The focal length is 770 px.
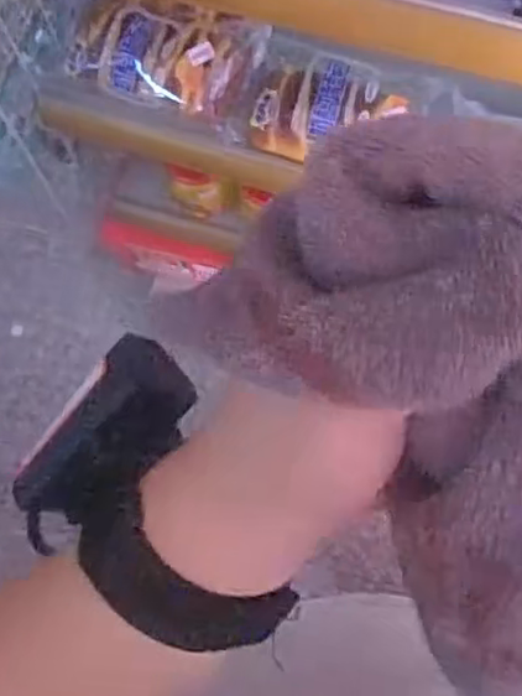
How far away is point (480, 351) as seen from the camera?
0.541 feet

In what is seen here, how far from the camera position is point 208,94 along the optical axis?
69.5 centimetres

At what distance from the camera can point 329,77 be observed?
26.34 inches

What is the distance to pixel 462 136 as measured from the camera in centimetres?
17.0

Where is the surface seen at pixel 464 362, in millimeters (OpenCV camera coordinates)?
(44, 2, 166)

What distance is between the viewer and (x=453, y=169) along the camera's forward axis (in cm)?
17.2

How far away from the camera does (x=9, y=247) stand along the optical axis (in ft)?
4.966

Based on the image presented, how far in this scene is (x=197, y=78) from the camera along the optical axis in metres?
0.683

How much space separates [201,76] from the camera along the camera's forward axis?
2.240 feet

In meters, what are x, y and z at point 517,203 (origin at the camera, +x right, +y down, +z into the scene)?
(0.059, -0.033, 0.171)

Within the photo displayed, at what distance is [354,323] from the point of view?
175 mm
